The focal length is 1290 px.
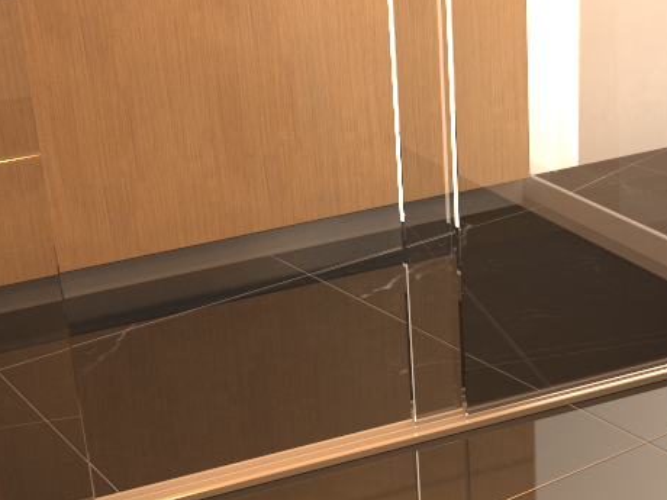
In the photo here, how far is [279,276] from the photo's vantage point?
3887 mm

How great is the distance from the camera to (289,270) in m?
3.93

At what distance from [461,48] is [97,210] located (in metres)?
1.48

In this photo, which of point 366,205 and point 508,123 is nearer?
point 508,123

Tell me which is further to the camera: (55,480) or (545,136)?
(545,136)

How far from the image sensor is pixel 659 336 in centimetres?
306

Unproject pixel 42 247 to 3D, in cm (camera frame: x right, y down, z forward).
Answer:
(-56, -1, 244)

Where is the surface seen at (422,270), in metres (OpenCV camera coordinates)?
(0.19, 0.04, 2.79)

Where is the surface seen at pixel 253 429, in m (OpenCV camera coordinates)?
(-0.19, 0.42, 2.98)

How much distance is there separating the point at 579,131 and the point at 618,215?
23 cm

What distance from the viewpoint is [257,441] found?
2.93m

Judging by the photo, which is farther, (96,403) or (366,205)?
(366,205)

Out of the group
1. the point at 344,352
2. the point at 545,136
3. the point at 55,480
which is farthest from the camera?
the point at 344,352

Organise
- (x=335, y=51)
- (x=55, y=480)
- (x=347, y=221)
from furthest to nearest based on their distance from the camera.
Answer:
(x=347, y=221)
(x=335, y=51)
(x=55, y=480)

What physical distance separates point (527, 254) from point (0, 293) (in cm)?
114

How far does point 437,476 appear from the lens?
274 cm

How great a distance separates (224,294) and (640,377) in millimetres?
1261

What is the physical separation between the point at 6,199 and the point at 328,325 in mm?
1313

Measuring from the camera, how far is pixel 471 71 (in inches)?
105

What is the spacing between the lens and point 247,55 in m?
3.78

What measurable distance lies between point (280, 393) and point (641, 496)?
0.92 meters

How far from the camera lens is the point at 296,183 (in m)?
3.96

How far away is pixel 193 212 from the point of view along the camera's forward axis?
152 inches
